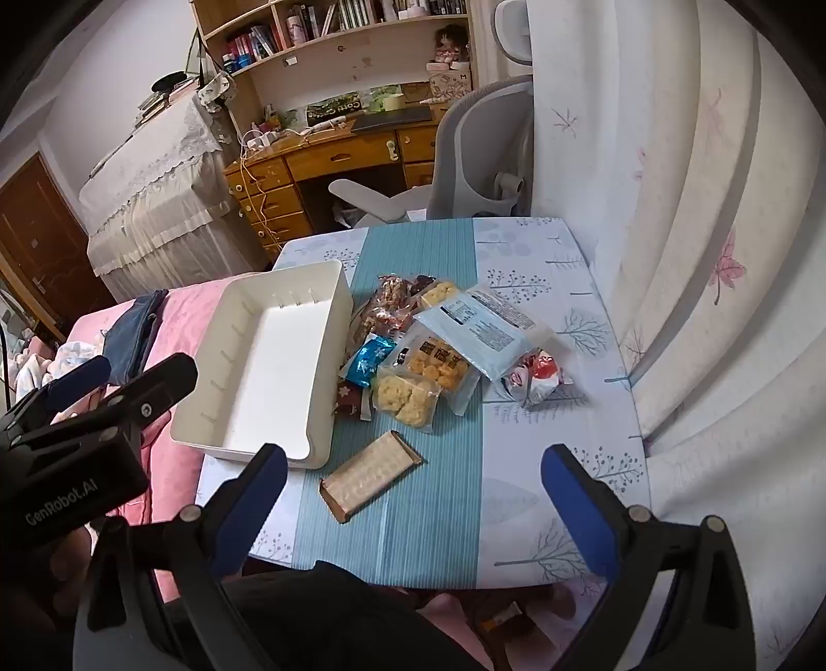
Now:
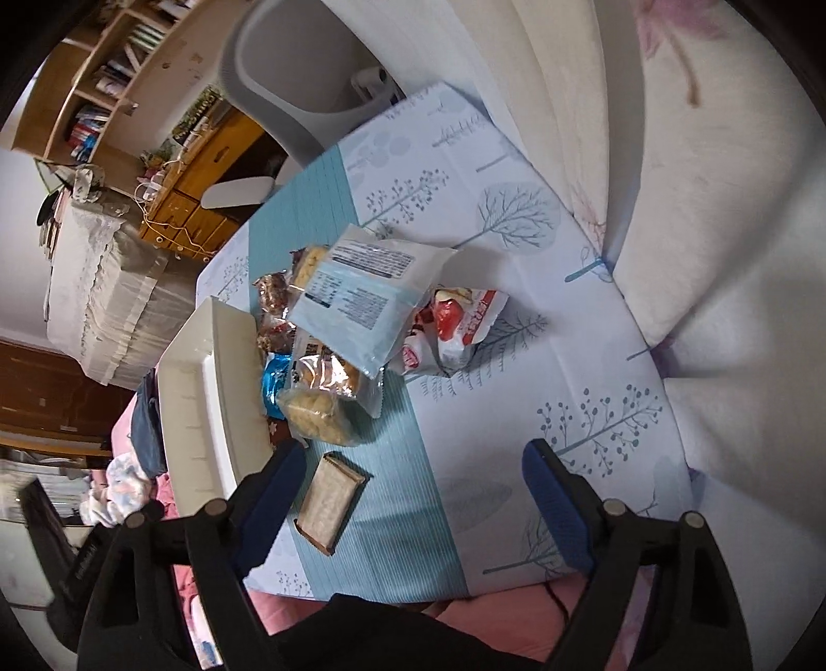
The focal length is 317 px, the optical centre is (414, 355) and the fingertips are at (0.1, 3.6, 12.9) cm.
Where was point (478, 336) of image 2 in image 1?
[557, 387]
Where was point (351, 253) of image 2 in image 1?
[489, 299]
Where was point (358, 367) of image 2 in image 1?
[481, 371]
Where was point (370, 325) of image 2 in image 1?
[497, 349]
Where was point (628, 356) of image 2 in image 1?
[629, 435]
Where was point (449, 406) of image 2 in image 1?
[511, 429]
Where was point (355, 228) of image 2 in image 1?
[484, 285]
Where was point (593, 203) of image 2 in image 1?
[644, 340]
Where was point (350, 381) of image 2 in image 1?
[447, 382]
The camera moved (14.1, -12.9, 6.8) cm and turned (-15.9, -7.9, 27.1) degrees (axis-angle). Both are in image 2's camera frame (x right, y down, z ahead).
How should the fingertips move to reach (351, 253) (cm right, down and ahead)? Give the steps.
Same point in image 1: (489, 299)
Lens distortion: small
With the camera's turn undone = (489, 299) rotated by (15.9, 7.9, -27.1) degrees = (485, 155)
Shift in x = 485 - 351 = 134 px
Pixels from centre = 485 - 414 = 71 px
Depth = (focal length * move right - pixels from centre * move ahead) / shift = (317 * 14.1 - 71 * 6.8) / 134 = (4469.7 - 482.8) / 134 = 3986.9 / 134 = 29.8 cm
Right of the camera ≈ -6.3 cm
Down from the camera ≈ -10.1 cm
Offset = (right, down, depth) - fingertips = (-6.3, -10.1, 29.8) - (0.1, 3.6, 12.9) = (-6.4, -13.7, 16.9) cm
Between the fingers? no
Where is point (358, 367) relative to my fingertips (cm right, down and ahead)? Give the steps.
Same point in image 1: (481, 371)
Lens distortion: small
With the camera's turn undone = (481, 371) rotated by (15.9, 7.9, -27.1) degrees = (509, 238)
Shift in x = 509 - 358 = 151 px
Pixels from centre = 509 - 414 = 95 px
Depth = (focal length * move right - pixels from centre * move ahead) / shift = (317 * 14.1 - 95 * 6.8) / 151 = (4469.7 - 646) / 151 = 3823.7 / 151 = 25.3 cm
Right of the camera = (x - centre x) * depth / focal length = (358 - 414) * 25.3 / 317 = -4.5 cm
Down from the camera = (y - centre y) * depth / focal length = (367 - 355) * 25.3 / 317 = 1.0 cm
Offset = (right, down, depth) - fingertips = (-4.5, 1.0, 25.3) - (0.1, 3.6, 12.9) = (-4.6, -2.6, 12.4) cm
Between the fingers? no
